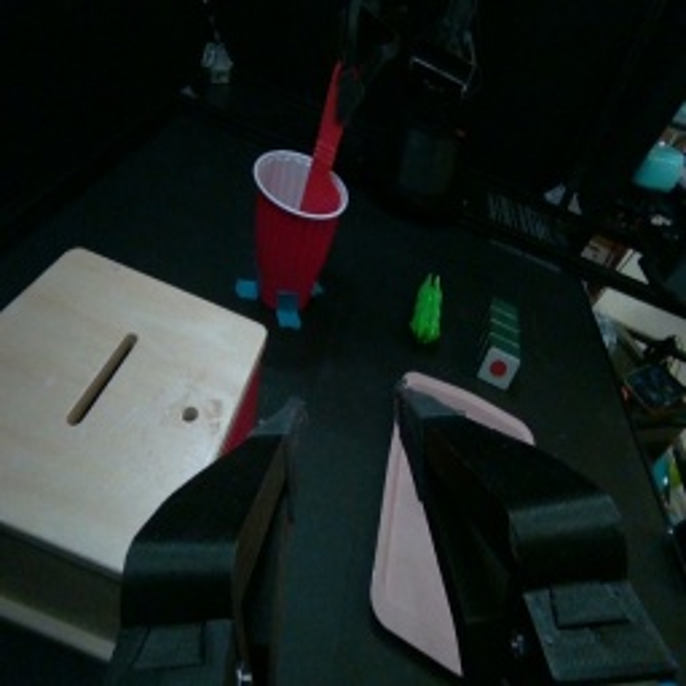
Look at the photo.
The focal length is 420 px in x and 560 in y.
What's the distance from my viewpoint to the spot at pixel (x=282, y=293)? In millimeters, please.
Approximately 464 millimeters
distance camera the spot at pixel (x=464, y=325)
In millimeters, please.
Approximately 563 millimeters
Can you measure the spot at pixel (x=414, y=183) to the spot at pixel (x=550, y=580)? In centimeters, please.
Approximately 68.6 centimeters
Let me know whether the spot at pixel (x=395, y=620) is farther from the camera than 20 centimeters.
Yes
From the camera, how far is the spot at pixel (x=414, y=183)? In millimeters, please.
Approximately 710 millimeters
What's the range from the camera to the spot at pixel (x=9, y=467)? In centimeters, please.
Approximately 19.3 centimeters
